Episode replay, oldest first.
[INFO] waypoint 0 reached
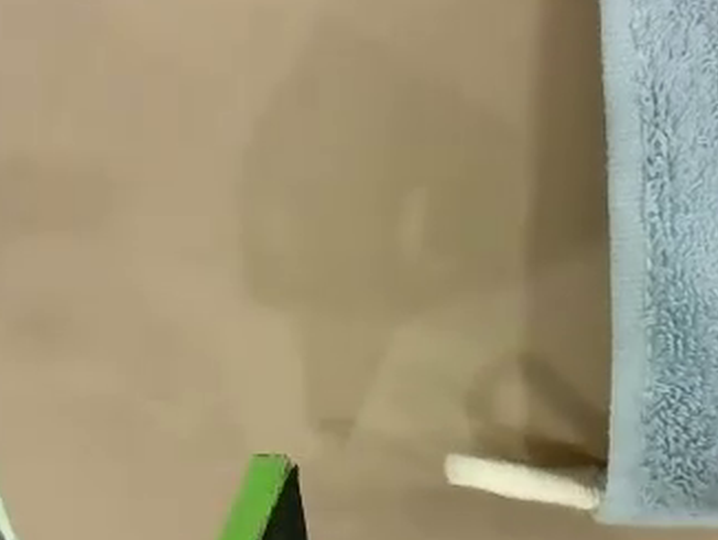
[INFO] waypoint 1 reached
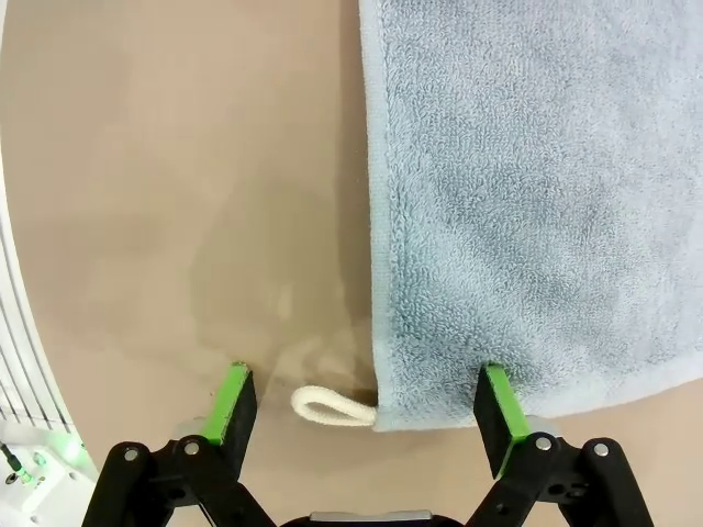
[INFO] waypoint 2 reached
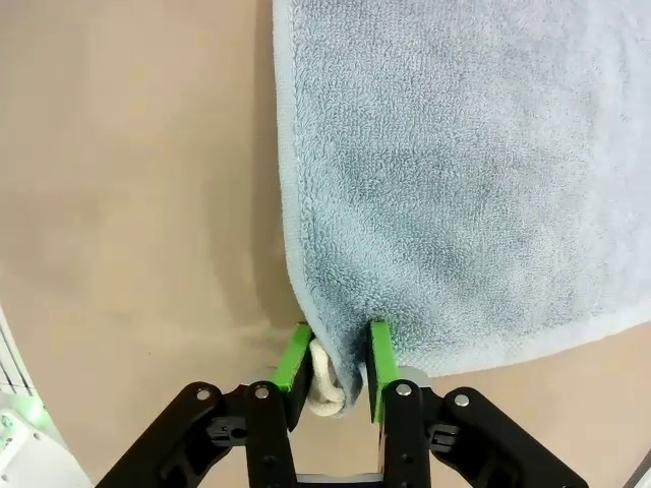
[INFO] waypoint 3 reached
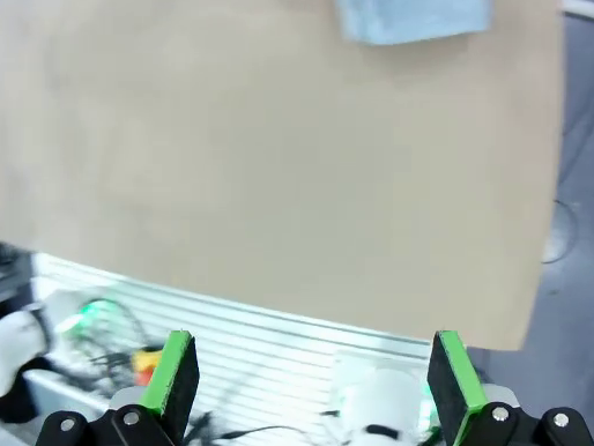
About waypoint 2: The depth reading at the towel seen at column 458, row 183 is 13 centimeters.
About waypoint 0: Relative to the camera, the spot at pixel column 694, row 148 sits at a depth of 13 centimeters.
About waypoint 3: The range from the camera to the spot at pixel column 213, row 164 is 62 centimeters.
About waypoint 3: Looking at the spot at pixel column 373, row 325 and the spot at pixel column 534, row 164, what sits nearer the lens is the spot at pixel column 534, row 164.
